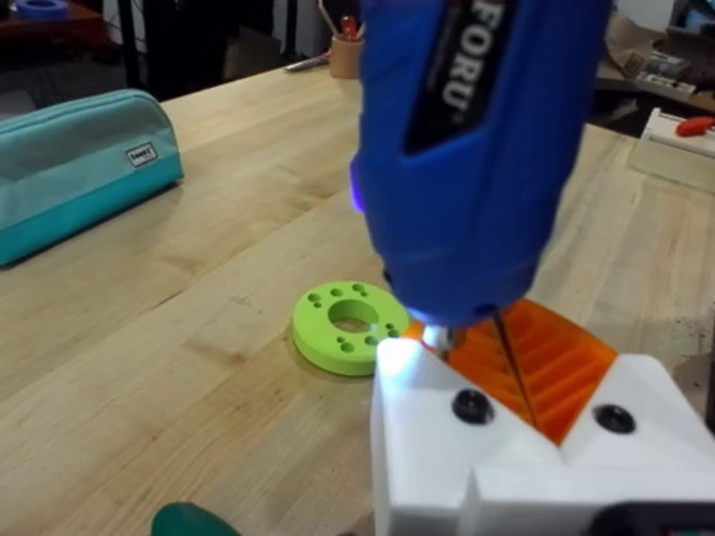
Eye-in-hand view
Q: please estimate depth for point (328, 471)
A: 8.6 cm
B: 31.2 cm
C: 16.4 cm
A: B
Q: please estimate depth for point (304, 222)
A: 18.9 cm
B: 51.8 cm
C: 11.5 cm
D: 31.3 cm
A: B
Q: please estimate depth for point (574, 113)
A: 8.2 cm
B: 4.7 cm
A: A
Q: please estimate depth for point (703, 508)
A: 12.8 cm
B: 4.0 cm
C: 22.8 cm
D: 7.1 cm
A: D
Q: please estimate depth for point (292, 171)
A: 26.3 cm
B: 39.8 cm
C: 90.9 cm
D: 60.1 cm
A: D
Q: please estimate depth for point (295, 241)
A: 97.1 cm
B: 49.1 cm
A: B
